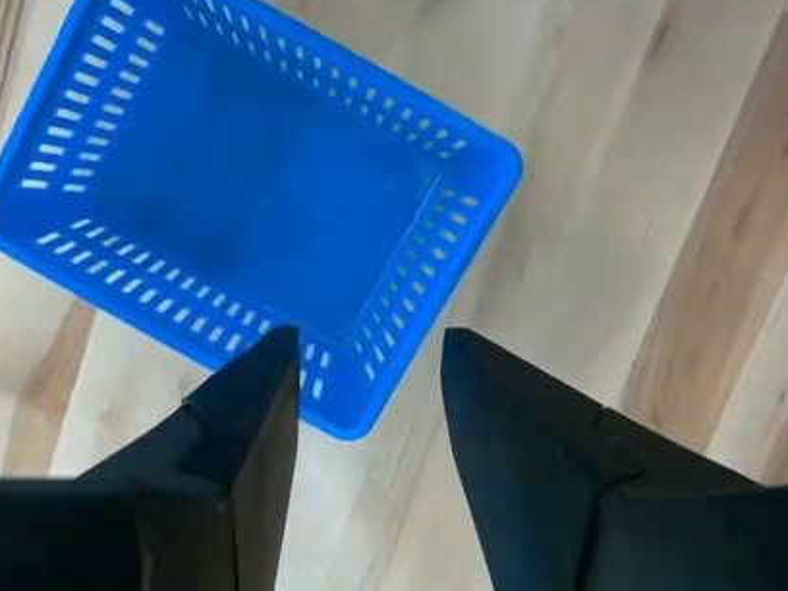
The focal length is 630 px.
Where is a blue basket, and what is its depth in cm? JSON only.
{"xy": [236, 186], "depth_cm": 26.2}
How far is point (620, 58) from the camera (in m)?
0.252
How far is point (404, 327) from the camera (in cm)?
21.6
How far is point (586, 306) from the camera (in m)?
0.264
